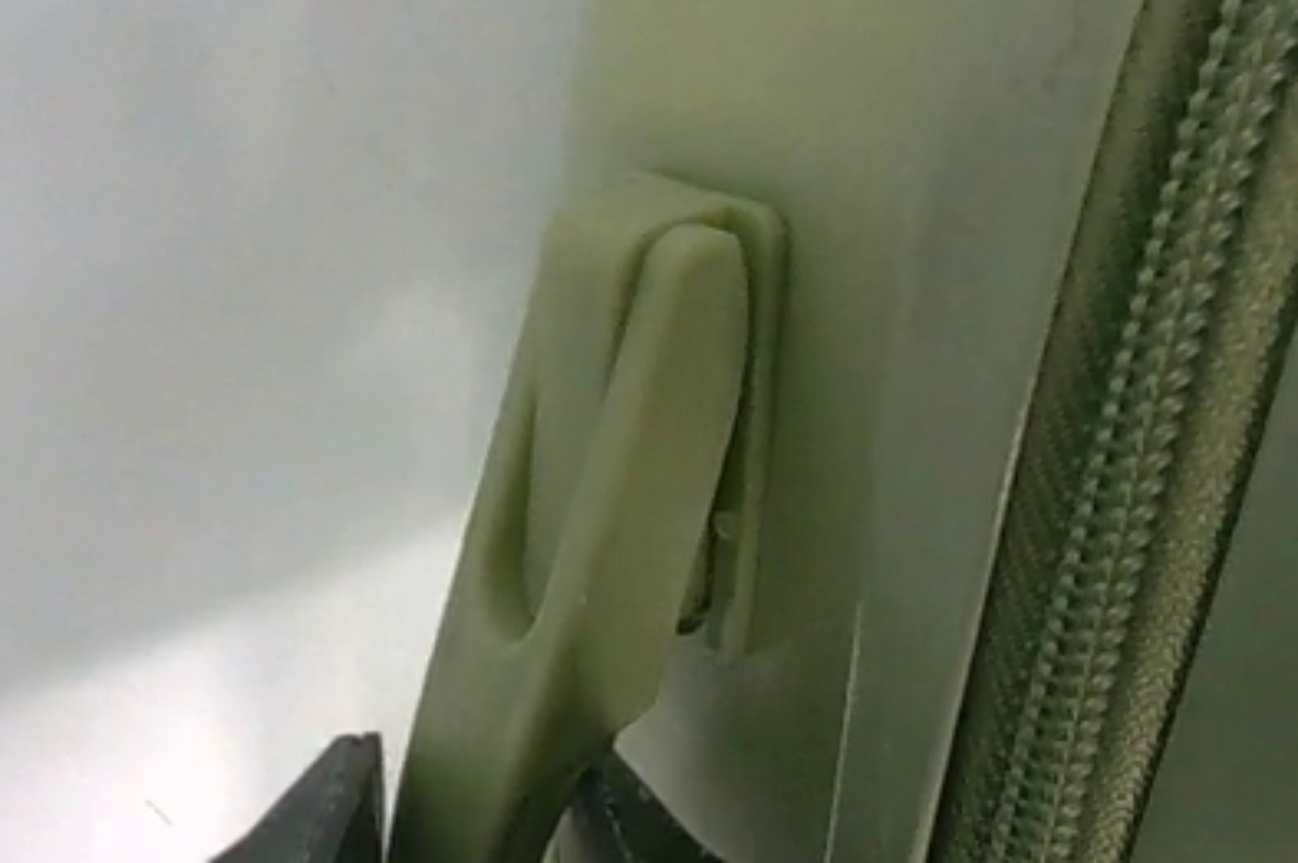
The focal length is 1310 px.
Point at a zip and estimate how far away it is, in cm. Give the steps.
Position in the image: (1154, 472)
Opposite edges: (1049, 344), (1267, 417)
Size in the image = √((1267 - 1049)² + (417 - 344)²) = 230 px
Physical size ≈ 1.5 cm
Depth = focal length · physical size / size in the image = 1310 · 1.5 / 230 = 8.5 cm
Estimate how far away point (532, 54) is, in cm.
18.5
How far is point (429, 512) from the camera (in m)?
0.209
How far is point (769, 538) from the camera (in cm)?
12.8
